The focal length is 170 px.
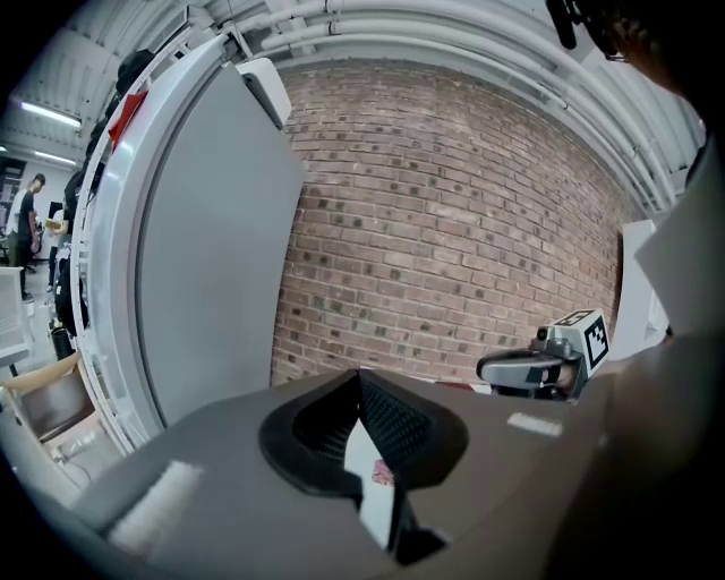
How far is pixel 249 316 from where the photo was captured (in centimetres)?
49.5

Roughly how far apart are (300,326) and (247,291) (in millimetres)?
316

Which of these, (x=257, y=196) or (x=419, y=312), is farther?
(x=419, y=312)

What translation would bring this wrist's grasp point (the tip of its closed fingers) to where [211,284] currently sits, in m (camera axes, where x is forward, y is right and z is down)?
(0.218, -0.359, -0.061)

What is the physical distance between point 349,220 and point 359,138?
420mm

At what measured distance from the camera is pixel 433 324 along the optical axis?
0.662 metres

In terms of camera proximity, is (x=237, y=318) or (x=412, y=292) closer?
(x=237, y=318)

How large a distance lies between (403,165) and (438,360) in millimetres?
858

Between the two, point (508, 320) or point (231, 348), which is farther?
point (508, 320)

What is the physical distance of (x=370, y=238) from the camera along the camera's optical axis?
2.192 feet

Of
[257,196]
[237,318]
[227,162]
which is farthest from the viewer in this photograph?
[237,318]

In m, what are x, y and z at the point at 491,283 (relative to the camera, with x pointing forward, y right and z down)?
(0.625, 0.556, -0.019)

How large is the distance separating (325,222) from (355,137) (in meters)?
0.448

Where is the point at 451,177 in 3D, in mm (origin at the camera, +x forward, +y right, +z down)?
(615, 395, -483)

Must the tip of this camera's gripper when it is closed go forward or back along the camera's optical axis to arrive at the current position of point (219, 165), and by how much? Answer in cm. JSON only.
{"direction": "forward", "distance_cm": 14.3}

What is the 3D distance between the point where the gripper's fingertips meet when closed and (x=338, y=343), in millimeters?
638

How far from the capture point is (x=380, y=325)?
2.250 feet

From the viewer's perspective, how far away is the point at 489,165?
589mm

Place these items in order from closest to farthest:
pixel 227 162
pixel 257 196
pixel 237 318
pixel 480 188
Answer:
pixel 227 162, pixel 257 196, pixel 237 318, pixel 480 188

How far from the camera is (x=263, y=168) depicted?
0.382 meters

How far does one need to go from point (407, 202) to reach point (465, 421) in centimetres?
73.8

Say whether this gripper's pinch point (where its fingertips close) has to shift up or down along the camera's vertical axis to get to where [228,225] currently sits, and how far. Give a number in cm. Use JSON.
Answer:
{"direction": "up", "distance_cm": 20.3}

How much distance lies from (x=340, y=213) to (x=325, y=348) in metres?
0.582

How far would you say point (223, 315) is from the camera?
38.3cm

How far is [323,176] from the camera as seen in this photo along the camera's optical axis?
674 mm

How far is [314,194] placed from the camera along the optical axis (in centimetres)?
68.3

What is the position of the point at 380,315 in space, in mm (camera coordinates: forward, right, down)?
(683, 79, 111)
